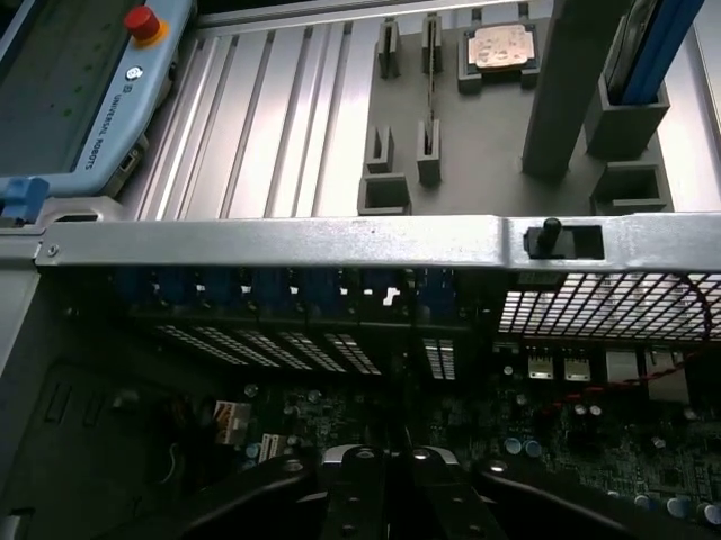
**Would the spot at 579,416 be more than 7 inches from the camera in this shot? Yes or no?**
Yes.

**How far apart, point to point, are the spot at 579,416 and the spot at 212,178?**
Approximately 13 inches.

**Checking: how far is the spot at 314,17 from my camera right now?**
Approximately 18 inches.

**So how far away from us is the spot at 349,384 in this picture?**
Approximately 11 inches.

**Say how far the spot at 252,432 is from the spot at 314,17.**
Approximately 16 inches.

